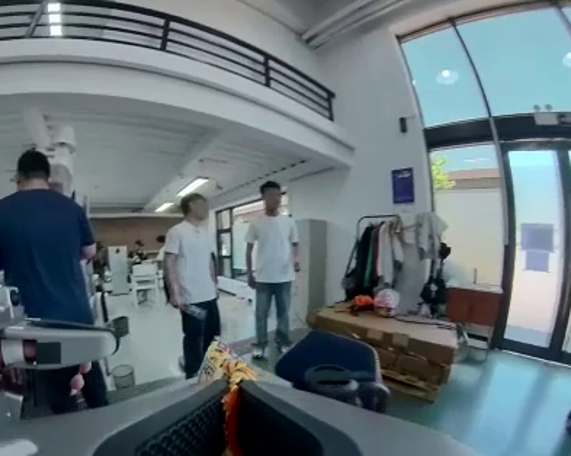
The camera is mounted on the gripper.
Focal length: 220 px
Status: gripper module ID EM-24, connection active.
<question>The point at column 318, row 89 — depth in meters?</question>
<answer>Its depth is about 3.36 m.</answer>
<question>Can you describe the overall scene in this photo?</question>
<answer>This is a bright, high-ceilinged indoor space with an upper walkway behind a dark railing and tall windows on the right. Several people are standing on the left and in the middle, and a rack of clothes stands by the wall near a large cardboard box. Dark gripper jaws at the bottom of the view appear to be holding something with a colorful yellow wrapper.</answer>
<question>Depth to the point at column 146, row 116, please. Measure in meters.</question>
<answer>2.03 m.</answer>
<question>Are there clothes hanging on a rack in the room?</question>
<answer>Yes, several garments are hanging on a rack by the wall.</answer>
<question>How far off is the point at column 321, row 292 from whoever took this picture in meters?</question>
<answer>3.47 m, roughly.</answer>
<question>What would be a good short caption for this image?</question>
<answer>Robot gripper's view of people in a bright workspace</answer>
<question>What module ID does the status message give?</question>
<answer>The status message gives the module ID as EM-24.</answer>
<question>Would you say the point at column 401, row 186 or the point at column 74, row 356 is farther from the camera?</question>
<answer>The farther one is the point at column 401, row 186.</answer>
